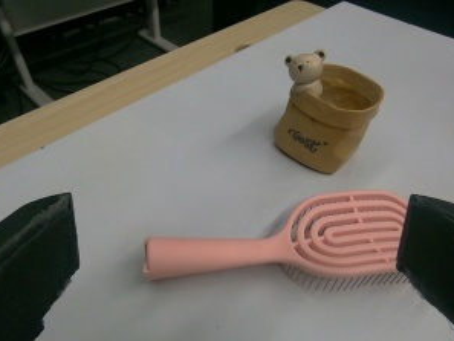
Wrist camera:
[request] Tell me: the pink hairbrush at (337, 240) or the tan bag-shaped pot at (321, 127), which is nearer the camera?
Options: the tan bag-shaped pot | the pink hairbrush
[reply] the pink hairbrush
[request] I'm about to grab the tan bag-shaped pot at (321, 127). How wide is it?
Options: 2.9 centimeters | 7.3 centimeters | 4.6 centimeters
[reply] 7.3 centimeters
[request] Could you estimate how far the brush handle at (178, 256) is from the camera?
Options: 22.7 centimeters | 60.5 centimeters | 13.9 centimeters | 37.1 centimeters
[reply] 22.7 centimeters
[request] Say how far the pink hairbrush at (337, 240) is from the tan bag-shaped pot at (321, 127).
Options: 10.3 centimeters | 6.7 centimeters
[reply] 10.3 centimeters
